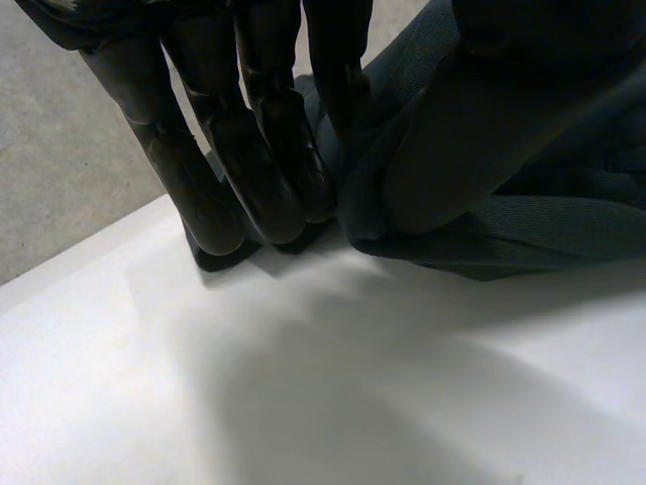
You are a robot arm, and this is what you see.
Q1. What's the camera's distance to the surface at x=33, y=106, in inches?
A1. Approximately 19.8 inches

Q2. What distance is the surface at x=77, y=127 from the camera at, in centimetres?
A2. Approximately 53.2 centimetres

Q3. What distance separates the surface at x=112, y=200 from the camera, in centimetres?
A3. Approximately 57.1 centimetres

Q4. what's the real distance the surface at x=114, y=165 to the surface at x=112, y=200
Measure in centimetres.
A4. Approximately 5.1 centimetres

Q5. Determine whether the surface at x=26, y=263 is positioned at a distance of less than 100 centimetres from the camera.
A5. Yes

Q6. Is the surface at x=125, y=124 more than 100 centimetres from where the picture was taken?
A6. No

